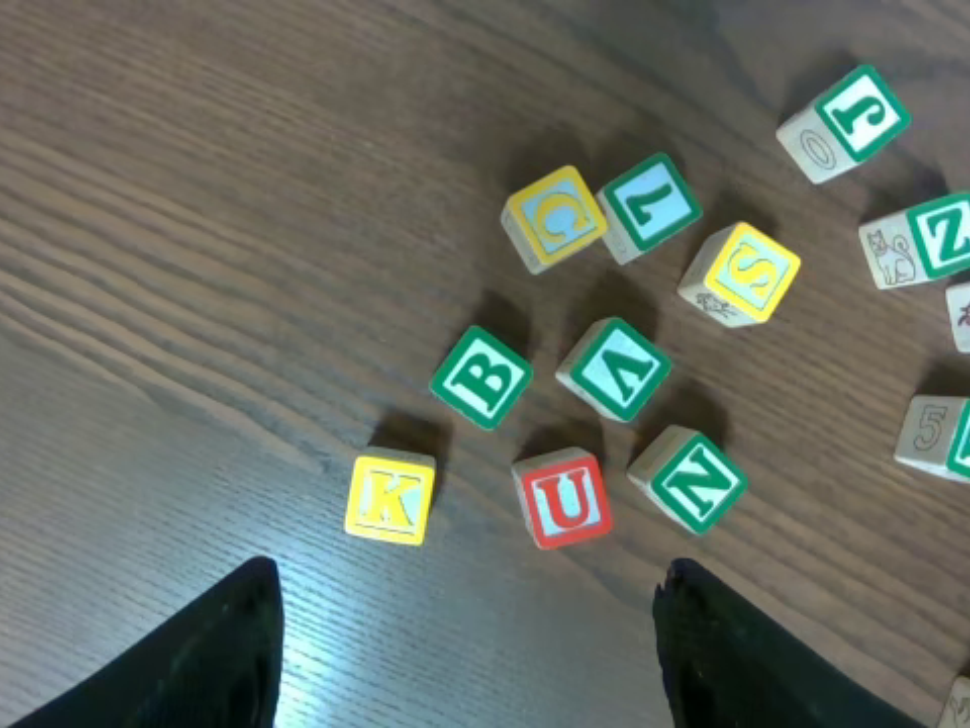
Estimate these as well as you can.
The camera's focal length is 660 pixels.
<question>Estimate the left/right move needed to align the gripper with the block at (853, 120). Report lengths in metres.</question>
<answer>right by 0.152 metres</answer>
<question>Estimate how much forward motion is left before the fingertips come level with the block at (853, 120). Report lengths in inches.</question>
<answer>7.9 inches</answer>
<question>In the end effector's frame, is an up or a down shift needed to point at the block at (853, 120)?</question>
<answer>up</answer>
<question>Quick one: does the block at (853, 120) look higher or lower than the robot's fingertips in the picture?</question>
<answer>higher</answer>
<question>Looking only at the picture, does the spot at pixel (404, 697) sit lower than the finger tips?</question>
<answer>yes</answer>
